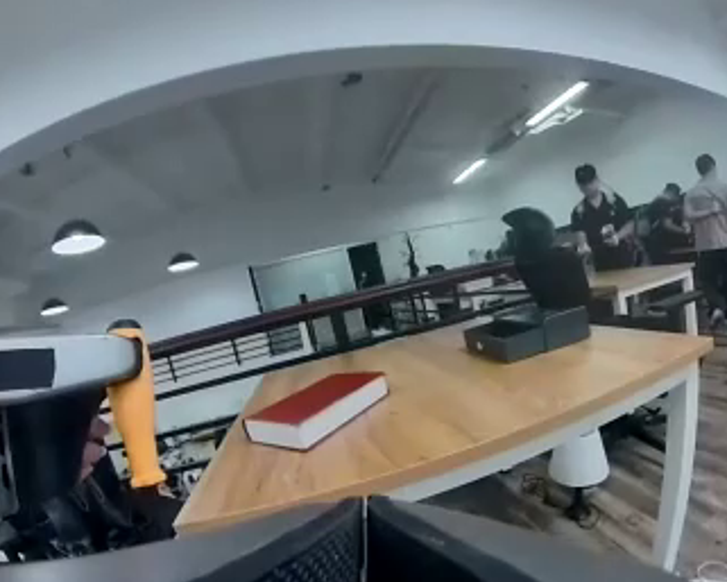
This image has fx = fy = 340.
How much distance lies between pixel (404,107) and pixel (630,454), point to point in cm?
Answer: 422 centimeters
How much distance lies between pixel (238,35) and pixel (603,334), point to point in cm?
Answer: 171 centimeters
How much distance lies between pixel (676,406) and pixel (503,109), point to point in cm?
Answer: 500 centimeters
